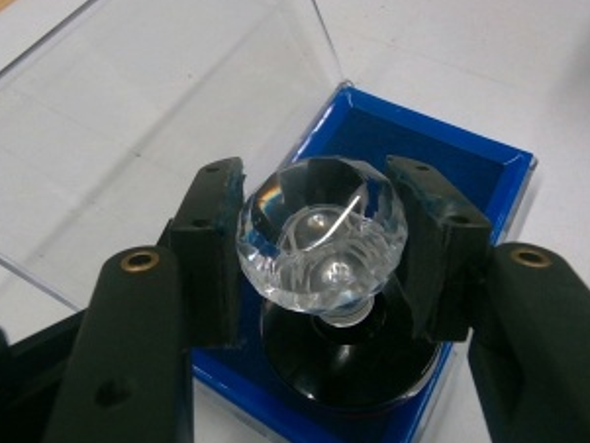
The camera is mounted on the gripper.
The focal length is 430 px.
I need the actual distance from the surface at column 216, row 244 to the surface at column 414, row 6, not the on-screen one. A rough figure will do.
Approx. 22 cm.
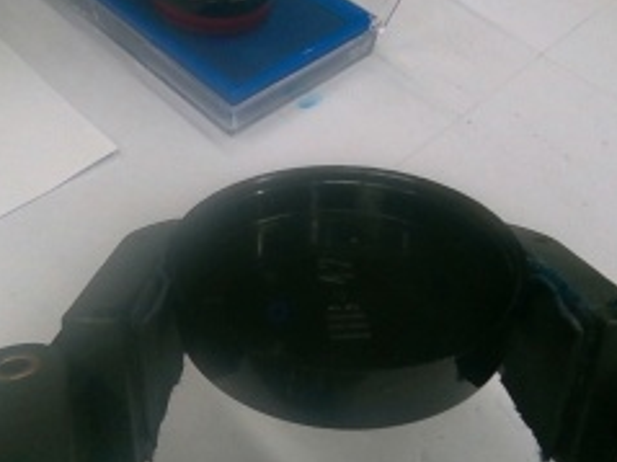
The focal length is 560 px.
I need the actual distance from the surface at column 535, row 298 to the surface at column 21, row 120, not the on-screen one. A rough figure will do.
Approx. 19 cm.
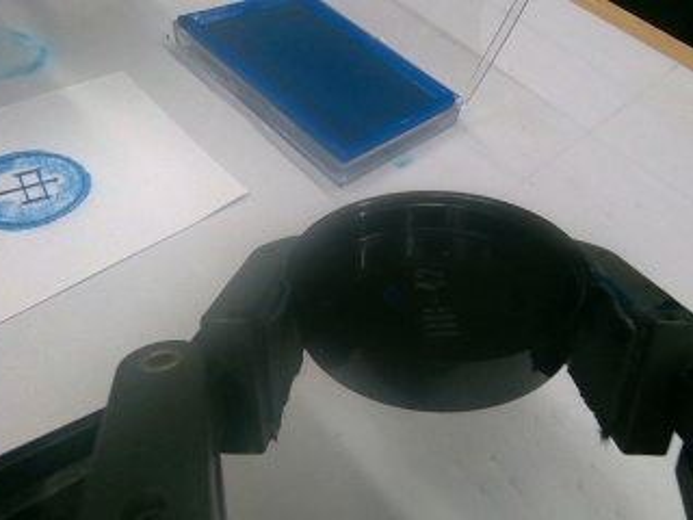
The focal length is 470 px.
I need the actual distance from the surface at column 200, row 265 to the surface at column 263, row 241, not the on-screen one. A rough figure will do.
Approx. 3 cm.
